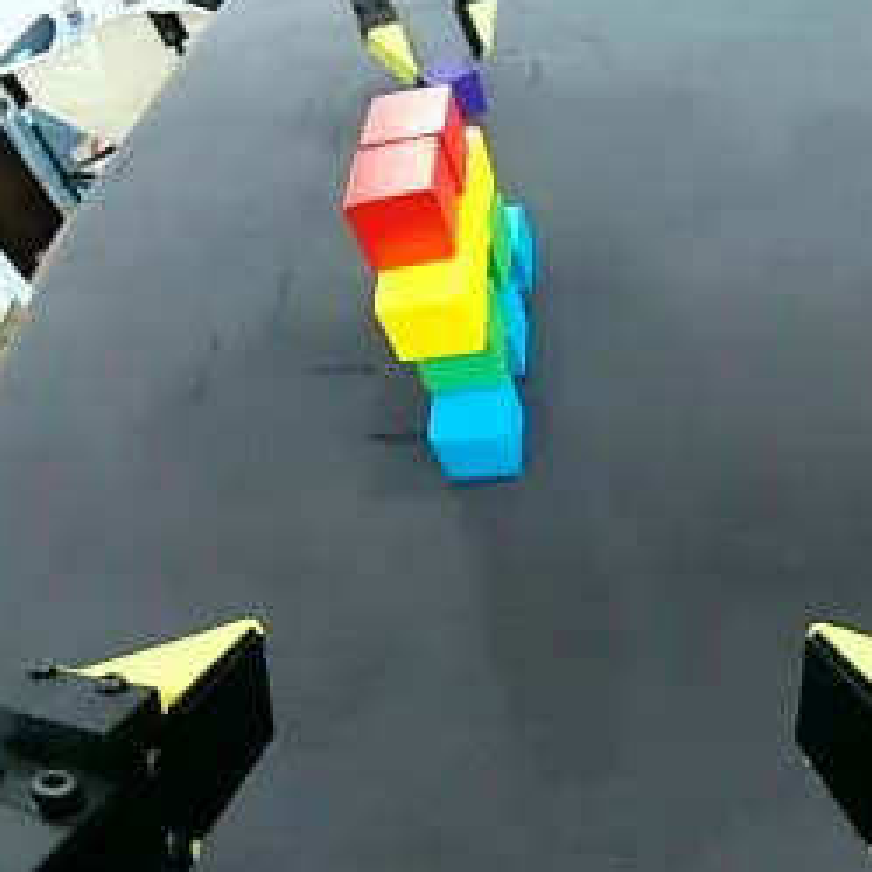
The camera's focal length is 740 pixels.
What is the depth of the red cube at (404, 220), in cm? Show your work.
Actual size ~ 3.9 cm
Edges: (392, 145), (411, 263)
Size in pixels = sqrt((411 - 392)**2 + (263 - 145)**2) = 120 px
Distance from the camera = focal length * actual size / size in pixels = 740 * 3.9 / 120 = 24.1 cm
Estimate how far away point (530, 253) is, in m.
0.347
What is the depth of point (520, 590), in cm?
26.1
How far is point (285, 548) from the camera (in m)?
0.285
